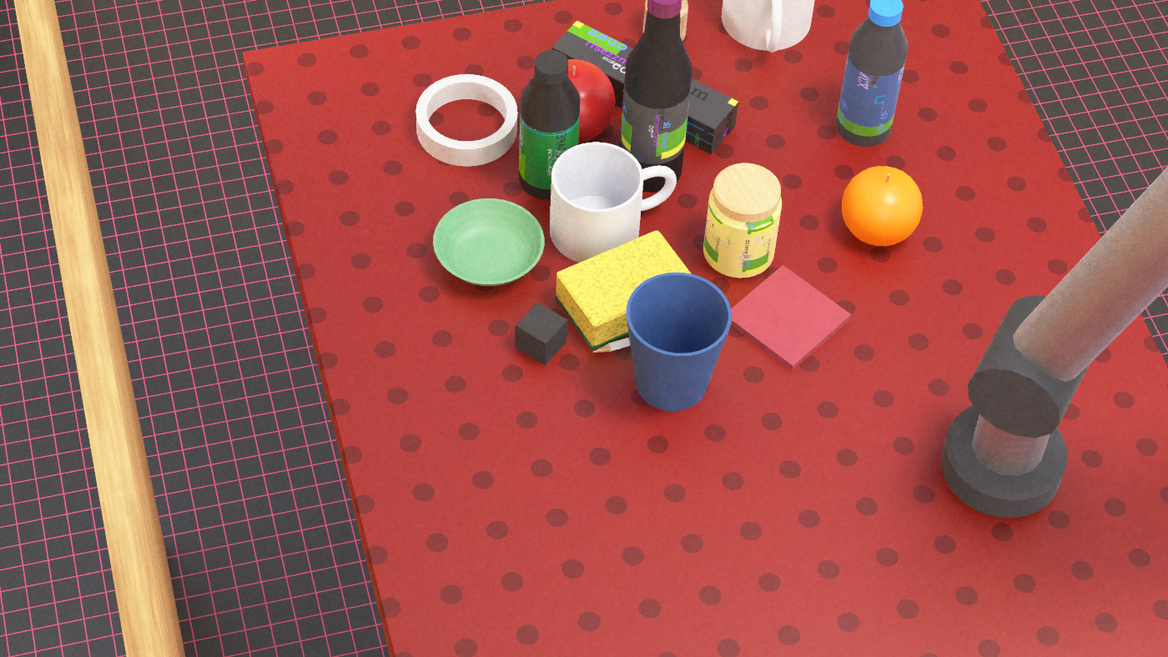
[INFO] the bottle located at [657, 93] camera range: 209 cm
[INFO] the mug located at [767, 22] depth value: 228 cm
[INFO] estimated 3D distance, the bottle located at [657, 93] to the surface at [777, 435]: 32 cm
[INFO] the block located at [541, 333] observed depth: 205 cm
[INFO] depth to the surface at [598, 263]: 209 cm
